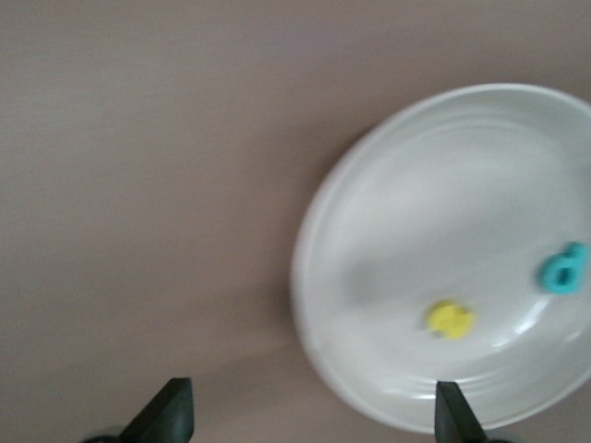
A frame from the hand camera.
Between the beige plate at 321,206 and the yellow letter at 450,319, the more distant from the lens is the yellow letter.
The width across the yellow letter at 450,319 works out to 2.8 cm.
